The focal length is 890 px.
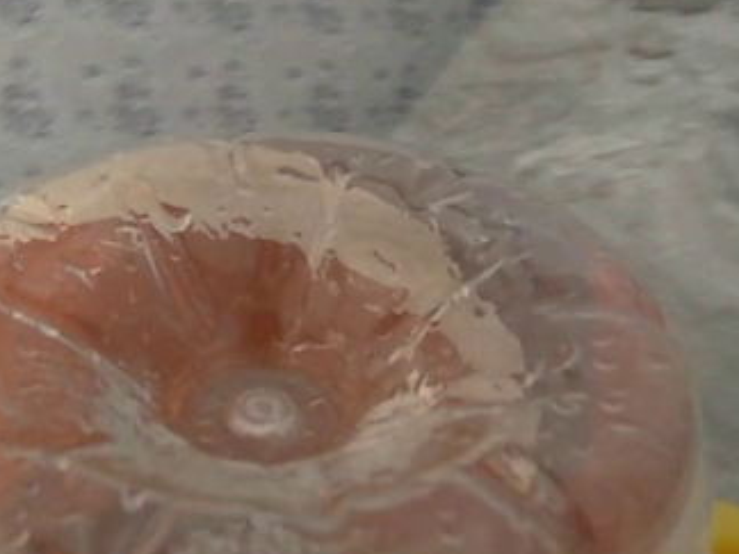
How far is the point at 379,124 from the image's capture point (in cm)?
79.8

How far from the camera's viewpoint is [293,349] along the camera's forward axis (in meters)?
0.079

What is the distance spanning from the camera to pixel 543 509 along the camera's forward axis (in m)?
0.061

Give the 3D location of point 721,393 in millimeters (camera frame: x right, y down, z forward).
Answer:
(149, 48, 413)

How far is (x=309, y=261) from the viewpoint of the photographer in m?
0.080

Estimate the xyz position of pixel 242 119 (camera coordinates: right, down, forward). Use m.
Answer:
(-0.106, -0.131, 0.729)

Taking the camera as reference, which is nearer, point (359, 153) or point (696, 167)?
point (359, 153)

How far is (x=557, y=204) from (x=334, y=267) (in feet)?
1.599

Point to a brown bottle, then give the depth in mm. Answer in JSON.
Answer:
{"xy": [256, 422], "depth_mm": 74}

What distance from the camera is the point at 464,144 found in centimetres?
65.4

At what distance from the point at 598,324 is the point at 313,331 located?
0.023 meters

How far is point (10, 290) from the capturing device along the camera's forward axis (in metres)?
0.072

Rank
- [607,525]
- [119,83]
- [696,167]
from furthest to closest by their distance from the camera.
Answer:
[119,83], [696,167], [607,525]

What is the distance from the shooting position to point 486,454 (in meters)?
0.064

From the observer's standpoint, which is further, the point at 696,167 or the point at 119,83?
the point at 119,83

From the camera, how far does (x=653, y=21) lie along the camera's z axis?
0.600 metres

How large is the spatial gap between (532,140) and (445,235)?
1.773ft

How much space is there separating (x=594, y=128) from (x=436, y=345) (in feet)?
1.725
